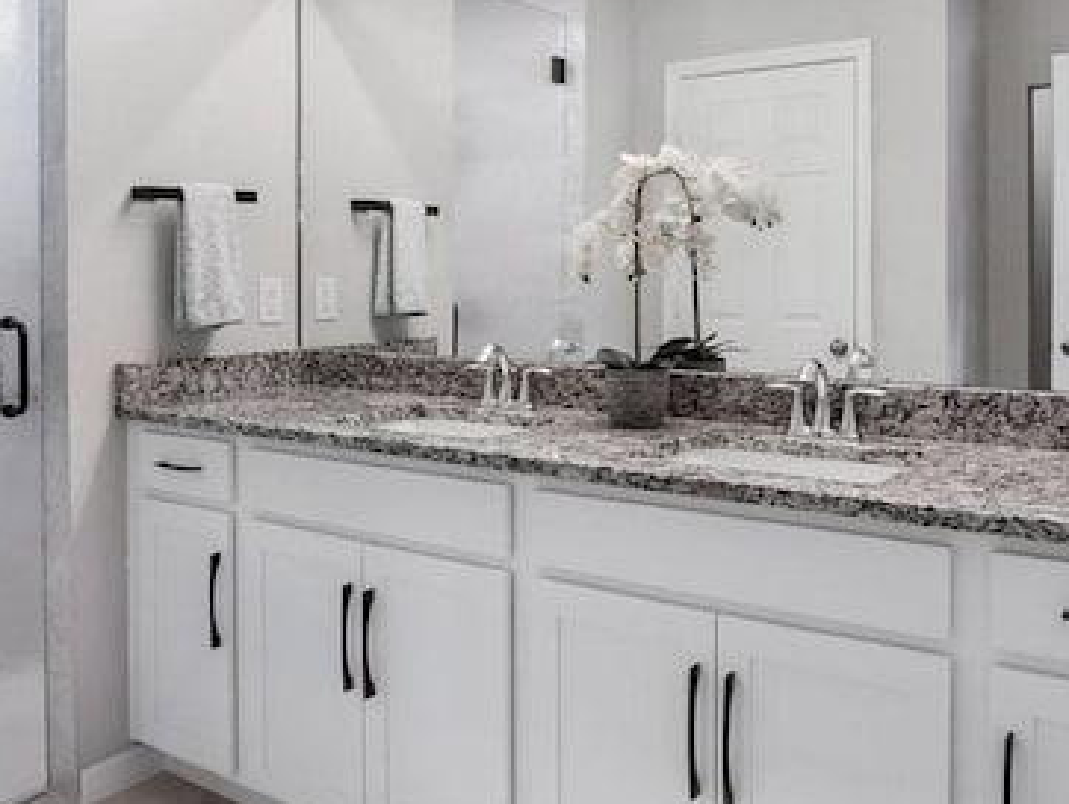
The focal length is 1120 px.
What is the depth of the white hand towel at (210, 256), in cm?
264.6
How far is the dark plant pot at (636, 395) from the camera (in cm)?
225.4
